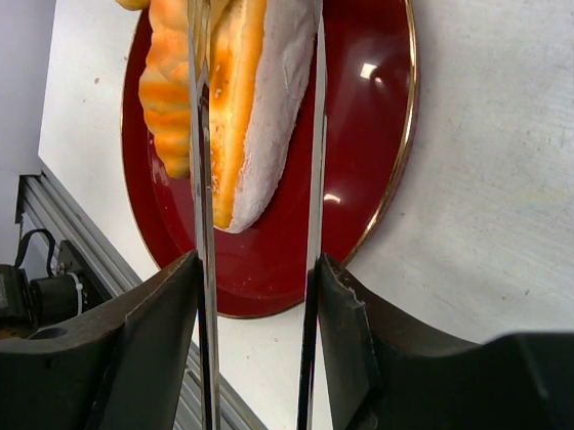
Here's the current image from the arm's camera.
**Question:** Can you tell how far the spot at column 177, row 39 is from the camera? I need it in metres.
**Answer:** about 0.293 metres

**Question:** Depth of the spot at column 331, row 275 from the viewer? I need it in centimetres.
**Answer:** about 12.0 centimetres

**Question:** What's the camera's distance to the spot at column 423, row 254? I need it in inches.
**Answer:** about 8.6 inches

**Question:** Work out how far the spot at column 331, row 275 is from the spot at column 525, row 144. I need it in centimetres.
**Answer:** about 12.6 centimetres

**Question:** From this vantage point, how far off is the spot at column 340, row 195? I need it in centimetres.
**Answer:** about 24.8 centimetres

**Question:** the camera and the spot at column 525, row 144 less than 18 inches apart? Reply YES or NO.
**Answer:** YES

